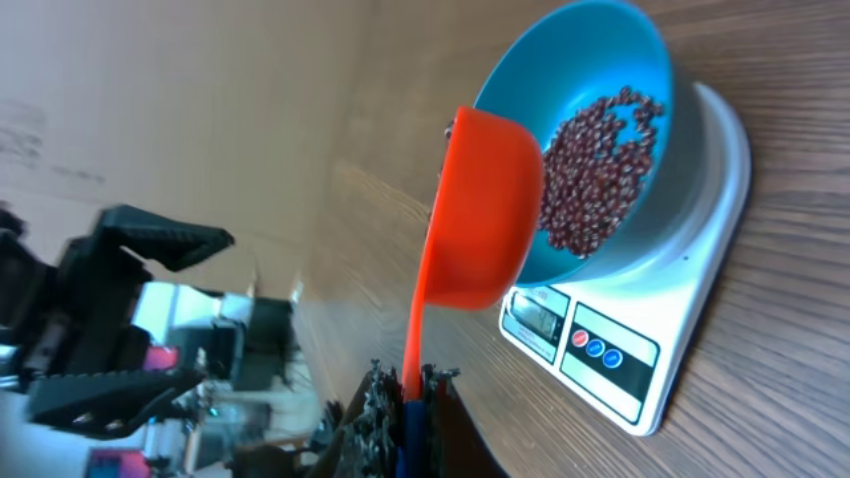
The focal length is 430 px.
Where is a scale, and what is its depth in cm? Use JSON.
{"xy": [603, 329], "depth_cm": 28.4}
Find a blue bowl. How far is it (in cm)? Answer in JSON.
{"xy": [591, 51], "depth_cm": 27.3}
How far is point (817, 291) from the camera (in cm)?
20.8
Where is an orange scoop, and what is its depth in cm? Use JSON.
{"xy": [482, 227], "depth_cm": 11.1}
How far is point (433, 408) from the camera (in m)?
0.074
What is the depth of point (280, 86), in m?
0.907
